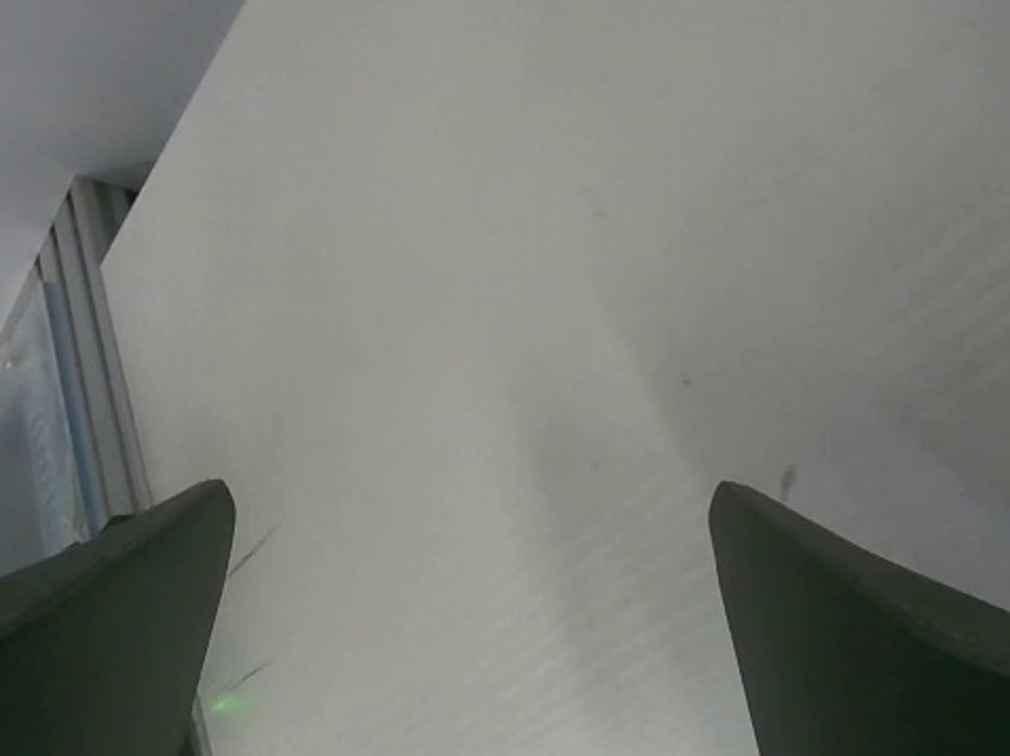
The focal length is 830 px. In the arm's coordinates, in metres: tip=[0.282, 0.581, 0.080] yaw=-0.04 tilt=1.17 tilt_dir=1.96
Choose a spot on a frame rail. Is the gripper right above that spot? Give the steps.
Frame rail: at (91, 385)
Going straight down, the gripper lands at: (670, 501)
Error right in the picture ≈ -0.350 m
Error up in the picture ≈ 0.060 m
Picture right, in the arm's axes = (cos(yaw), sin(yaw)) = (cos(-0.04), sin(-0.04)) = (0.999, -0.040)
Picture up, in the arm's axes = (-sin(yaw), cos(yaw)) = (0.040, 0.999)
Move = error right × picture right + error up × picture up = -0.350 × (0.999, -0.040) + 0.060 × (0.040, 0.999) = (-0.347, 0.074) m
Goal = tip + move = (0.282, 0.581) + (-0.347, 0.074) = (-0.065, 0.655) m
Length of the move = √((-0.347)² + 0.074²) = 0.355 m
Lined up (within 0.02 m)? 0.355 ≥ 0.02, so no
